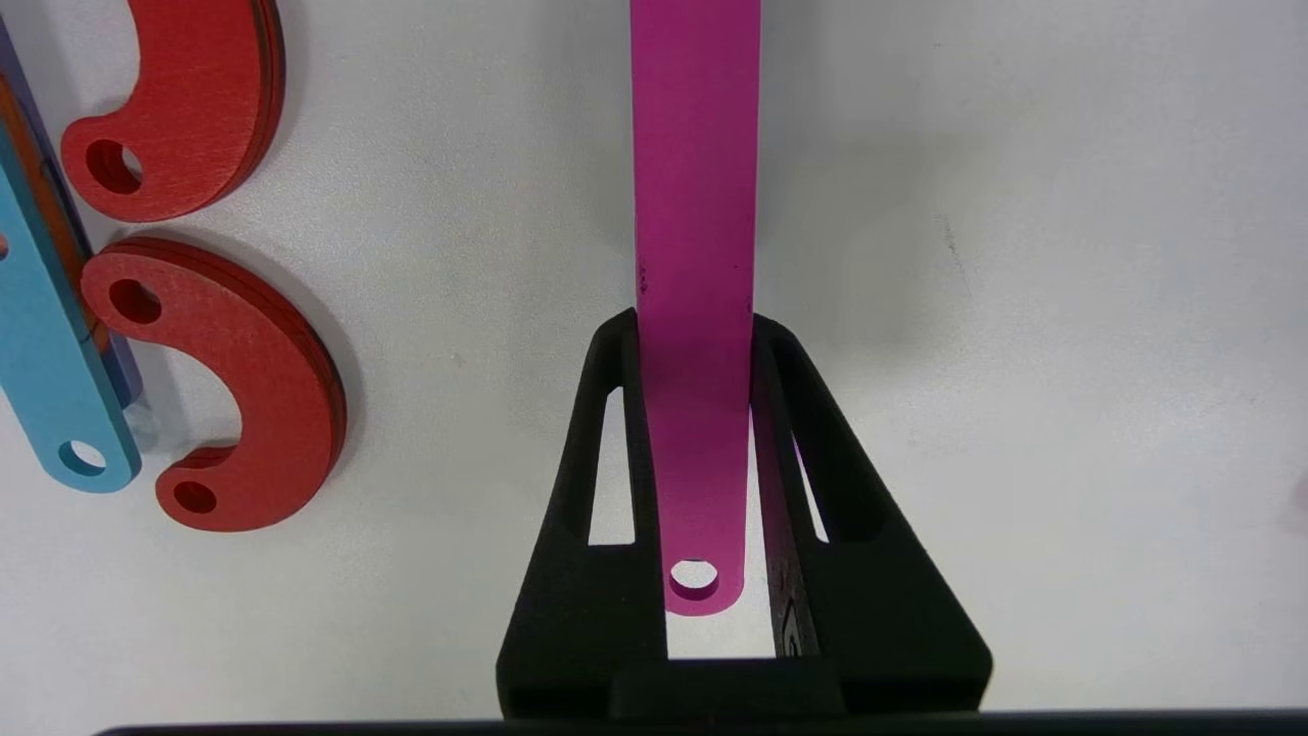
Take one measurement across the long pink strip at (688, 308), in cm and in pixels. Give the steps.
Actual span ≈ 1.9 cm
Edge pixels: (637, 308), (752, 308)
Span in the image = 752 − 637 = 115 px
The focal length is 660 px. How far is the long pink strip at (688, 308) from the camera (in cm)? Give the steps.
Depth = focal length × actual span ÷ span in the image = 660 × 1.9 ÷ 115 = 10.9 cm
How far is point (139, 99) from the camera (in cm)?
11.4
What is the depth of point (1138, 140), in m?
0.12
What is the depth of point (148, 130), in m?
0.12
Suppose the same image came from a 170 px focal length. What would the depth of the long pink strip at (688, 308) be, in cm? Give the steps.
Depth = focal length × actual span ÷ span in the image = 170 × 1.9 ÷ 115 = 2.8 cm
